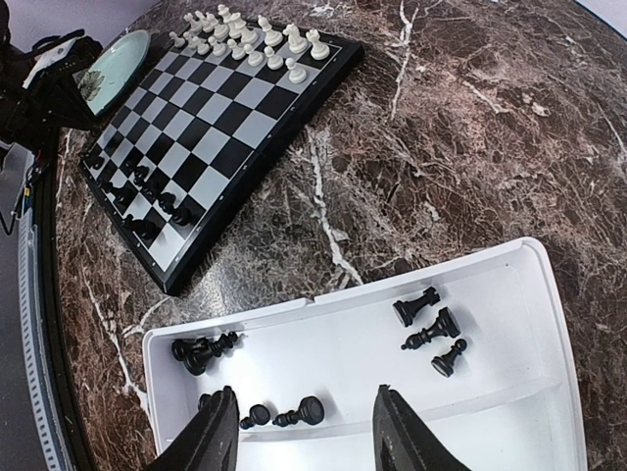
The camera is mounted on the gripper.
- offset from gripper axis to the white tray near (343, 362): right by 1.0 inches, down by 3.0 inches
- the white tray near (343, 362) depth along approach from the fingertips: 3.5 inches
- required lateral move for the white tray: right
